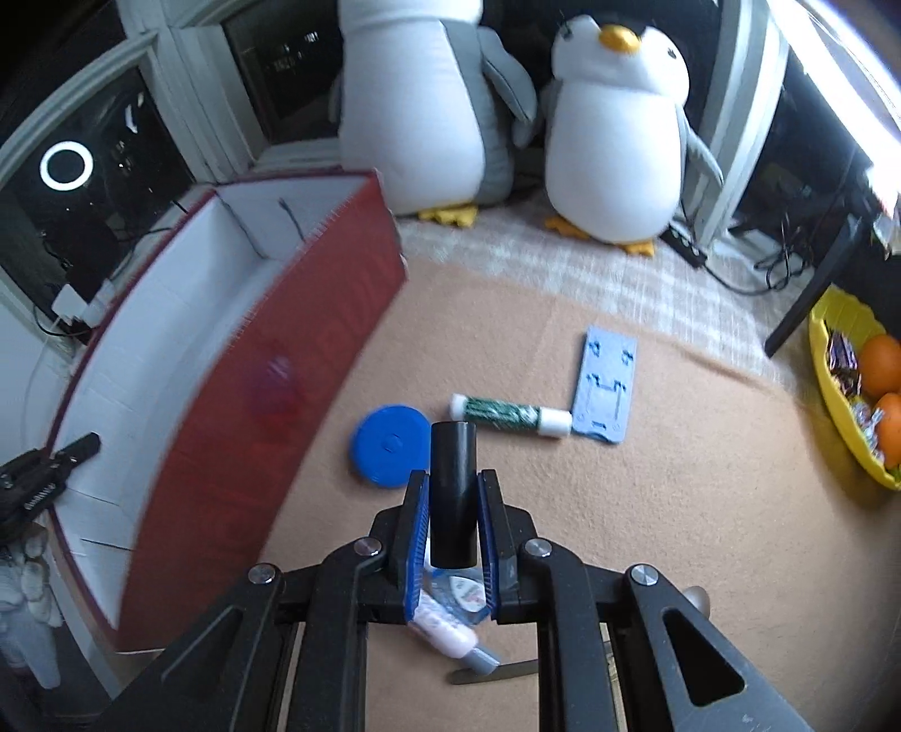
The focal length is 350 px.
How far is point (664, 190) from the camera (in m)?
0.20
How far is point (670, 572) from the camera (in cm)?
15.8
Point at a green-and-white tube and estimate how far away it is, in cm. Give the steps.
Pixel: (514, 418)
Edges: (449, 407), (571, 426)
Span in the image = √((571 − 449)² + (426 − 407)²) = 123 px
Real span ≈ 7.3 cm
Depth = focal length × real span ÷ span in the image = 350 × 7.3 ÷ 123 = 20.8 cm
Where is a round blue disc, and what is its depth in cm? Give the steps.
Pixel: (389, 446)
Edges: (391, 405), (391, 487)
Span in the image = 487 − 405 = 82 px
Real span ≈ 4.9 cm
Depth = focal length × real span ÷ span in the image = 350 × 4.9 ÷ 82 = 20.9 cm
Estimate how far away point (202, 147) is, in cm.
36.7
